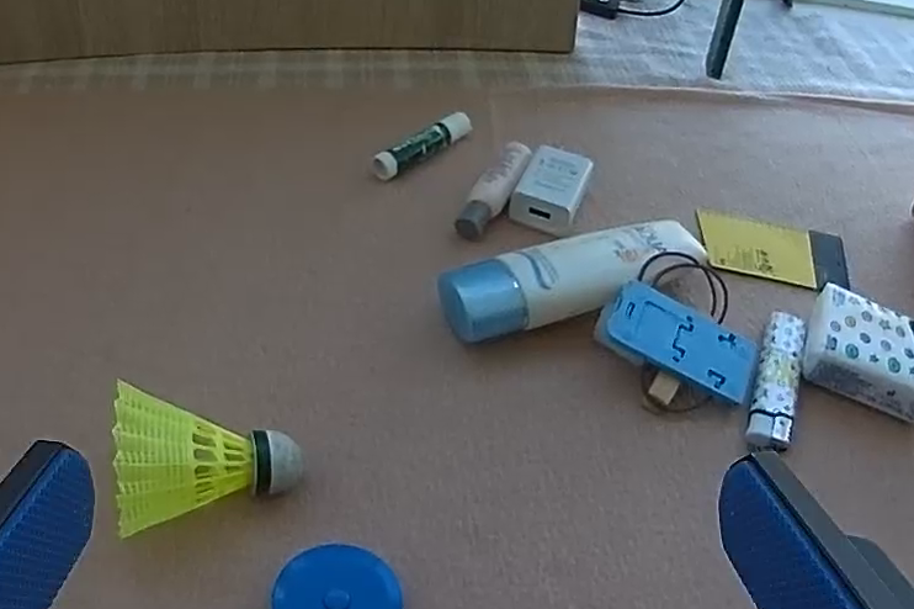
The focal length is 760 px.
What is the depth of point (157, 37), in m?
0.55
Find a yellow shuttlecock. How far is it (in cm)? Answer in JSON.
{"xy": [174, 461], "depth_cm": 27.2}
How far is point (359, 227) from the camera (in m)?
0.42
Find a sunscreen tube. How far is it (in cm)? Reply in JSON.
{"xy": [551, 282], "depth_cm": 35.8}
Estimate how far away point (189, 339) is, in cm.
36.4
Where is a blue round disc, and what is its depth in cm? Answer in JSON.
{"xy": [339, 600], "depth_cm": 26.2}
